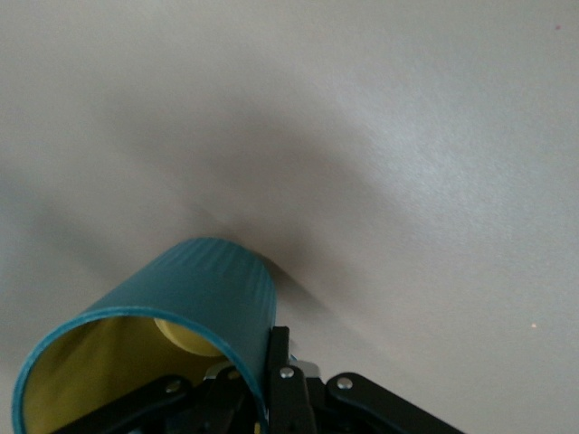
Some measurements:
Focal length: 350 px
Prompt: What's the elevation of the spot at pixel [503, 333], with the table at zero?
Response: 0.0 centimeters

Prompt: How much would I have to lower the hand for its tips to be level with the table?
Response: 4.2 centimeters

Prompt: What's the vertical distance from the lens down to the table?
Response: 18.8 centimeters

